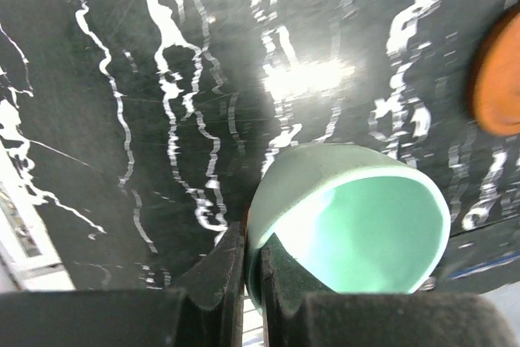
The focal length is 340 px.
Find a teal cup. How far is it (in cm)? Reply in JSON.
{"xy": [351, 208], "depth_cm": 17.6}
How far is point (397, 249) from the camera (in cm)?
16.2
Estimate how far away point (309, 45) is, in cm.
20.4
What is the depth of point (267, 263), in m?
0.10
